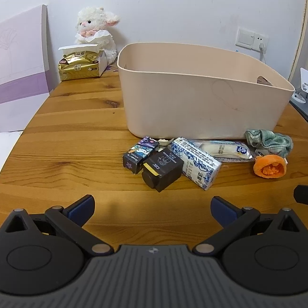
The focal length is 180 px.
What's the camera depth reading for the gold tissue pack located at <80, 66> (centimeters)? Approx. 44.2 cm.
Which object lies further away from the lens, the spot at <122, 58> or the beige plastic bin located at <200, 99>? The spot at <122, 58>.
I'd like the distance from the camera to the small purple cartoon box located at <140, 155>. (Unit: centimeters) Approx. 23.0 cm.
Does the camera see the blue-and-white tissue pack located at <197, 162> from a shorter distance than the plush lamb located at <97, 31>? Yes.
